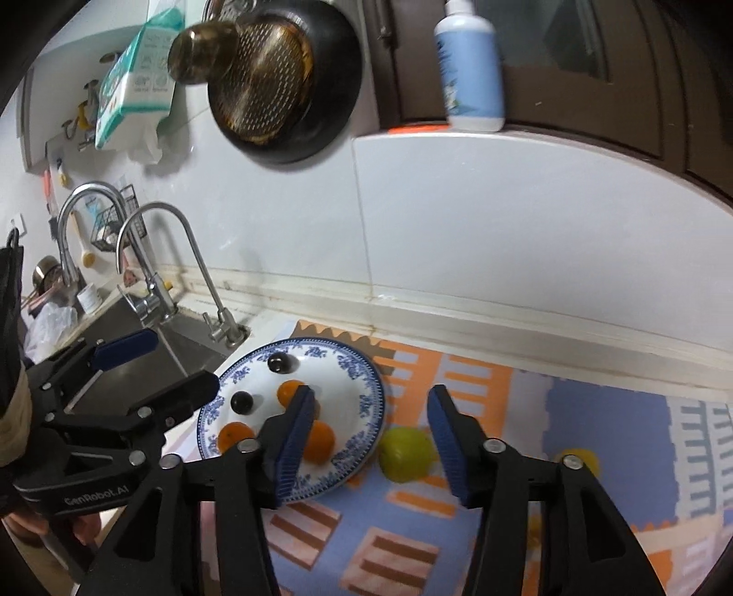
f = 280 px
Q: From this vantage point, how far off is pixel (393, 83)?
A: 25 centimeters
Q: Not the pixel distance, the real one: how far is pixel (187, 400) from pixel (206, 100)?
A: 43 centimeters
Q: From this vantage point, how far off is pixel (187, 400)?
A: 10 centimeters
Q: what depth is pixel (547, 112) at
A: 20 centimeters
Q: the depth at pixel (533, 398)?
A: 26 centimeters
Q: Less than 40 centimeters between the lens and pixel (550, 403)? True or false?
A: true
